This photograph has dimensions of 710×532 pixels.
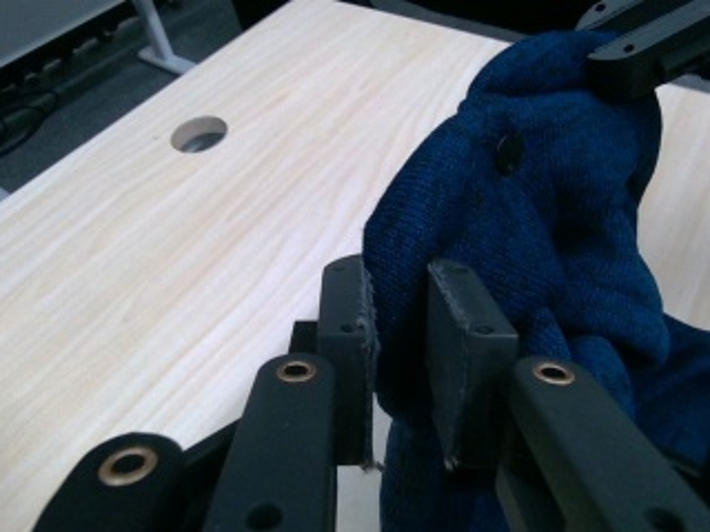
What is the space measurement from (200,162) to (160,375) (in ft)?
0.61

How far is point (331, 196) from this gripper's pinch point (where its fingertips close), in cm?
25.3

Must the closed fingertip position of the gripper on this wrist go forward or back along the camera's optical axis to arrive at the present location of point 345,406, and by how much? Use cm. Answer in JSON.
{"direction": "back", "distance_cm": 3.6}

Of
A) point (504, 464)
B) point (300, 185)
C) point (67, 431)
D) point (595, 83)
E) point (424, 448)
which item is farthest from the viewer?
point (300, 185)

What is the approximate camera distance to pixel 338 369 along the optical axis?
77mm

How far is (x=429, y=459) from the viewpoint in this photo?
10.6cm

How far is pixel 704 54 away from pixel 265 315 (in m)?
0.24

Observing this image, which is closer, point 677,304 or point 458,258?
point 458,258

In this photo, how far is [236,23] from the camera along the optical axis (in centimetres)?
212.0

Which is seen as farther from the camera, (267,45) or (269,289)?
(267,45)

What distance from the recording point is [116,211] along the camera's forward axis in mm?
368

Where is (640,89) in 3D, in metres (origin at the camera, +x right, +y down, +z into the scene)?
(0.096, -0.059, 0.161)

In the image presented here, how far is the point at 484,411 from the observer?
0.248 ft

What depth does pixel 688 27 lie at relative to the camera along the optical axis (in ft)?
0.47

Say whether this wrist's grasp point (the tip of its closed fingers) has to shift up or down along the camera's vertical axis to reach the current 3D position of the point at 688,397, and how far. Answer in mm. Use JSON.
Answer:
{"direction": "down", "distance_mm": 57}

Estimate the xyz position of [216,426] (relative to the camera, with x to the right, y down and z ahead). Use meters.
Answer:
(-0.075, 0.087, 0.261)

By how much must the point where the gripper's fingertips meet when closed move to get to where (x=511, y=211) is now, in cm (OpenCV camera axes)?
(3.0, -2.1, 0.6)

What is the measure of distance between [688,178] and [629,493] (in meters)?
0.37

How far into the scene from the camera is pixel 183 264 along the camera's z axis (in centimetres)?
33.0

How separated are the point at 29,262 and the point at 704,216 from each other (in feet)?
1.54

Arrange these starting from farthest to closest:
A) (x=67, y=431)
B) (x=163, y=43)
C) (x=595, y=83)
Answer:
(x=163, y=43) > (x=67, y=431) > (x=595, y=83)

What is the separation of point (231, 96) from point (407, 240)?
401 millimetres

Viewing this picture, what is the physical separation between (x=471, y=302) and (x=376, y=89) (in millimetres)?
385

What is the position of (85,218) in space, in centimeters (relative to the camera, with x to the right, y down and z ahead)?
(-20.6, -3.6, 36.6)

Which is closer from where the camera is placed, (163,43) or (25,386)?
(25,386)

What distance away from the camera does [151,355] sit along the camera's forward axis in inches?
11.40

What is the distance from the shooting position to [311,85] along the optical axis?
44.5 cm
